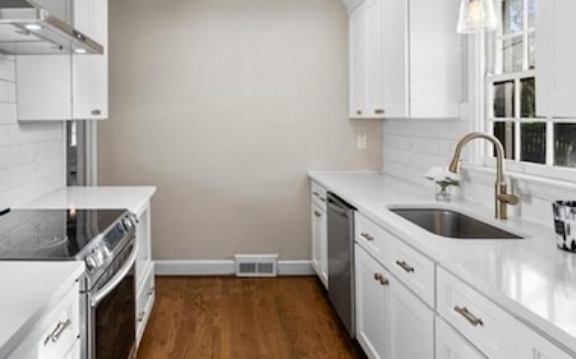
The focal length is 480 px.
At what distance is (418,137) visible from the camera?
3.63 m

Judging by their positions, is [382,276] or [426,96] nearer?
[382,276]

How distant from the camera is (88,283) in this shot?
160 cm

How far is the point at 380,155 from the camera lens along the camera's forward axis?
437 centimetres

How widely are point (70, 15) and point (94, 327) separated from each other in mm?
1727

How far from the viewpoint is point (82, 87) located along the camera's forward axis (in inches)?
109

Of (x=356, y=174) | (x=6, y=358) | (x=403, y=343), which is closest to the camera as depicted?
(x=6, y=358)

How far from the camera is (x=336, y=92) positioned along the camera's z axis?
4.26 meters

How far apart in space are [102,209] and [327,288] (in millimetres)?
1890

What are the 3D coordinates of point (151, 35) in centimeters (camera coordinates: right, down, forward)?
(-119, -125, 394)

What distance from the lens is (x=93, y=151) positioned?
3.90 m

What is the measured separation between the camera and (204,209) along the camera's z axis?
165 inches

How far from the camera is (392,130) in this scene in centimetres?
411

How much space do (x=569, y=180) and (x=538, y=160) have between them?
29cm

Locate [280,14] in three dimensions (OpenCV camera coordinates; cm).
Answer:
(-7, -145, 412)

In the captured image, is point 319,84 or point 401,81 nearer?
point 401,81

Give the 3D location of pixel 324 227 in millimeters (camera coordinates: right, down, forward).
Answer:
(257, 353, 3791)

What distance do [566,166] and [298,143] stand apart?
2221mm

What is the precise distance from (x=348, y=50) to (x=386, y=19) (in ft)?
3.01

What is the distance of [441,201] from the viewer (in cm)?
296

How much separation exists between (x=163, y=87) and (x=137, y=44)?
1.43ft

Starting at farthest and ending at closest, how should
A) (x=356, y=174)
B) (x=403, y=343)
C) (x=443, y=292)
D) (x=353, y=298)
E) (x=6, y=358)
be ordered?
1. (x=356, y=174)
2. (x=353, y=298)
3. (x=403, y=343)
4. (x=443, y=292)
5. (x=6, y=358)

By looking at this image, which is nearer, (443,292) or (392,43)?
(443,292)
